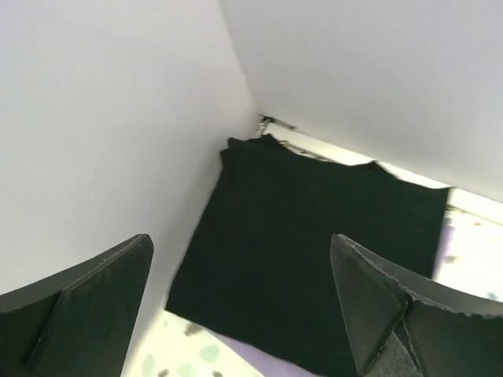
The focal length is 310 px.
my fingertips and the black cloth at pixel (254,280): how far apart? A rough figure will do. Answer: 8 in in a straight line.
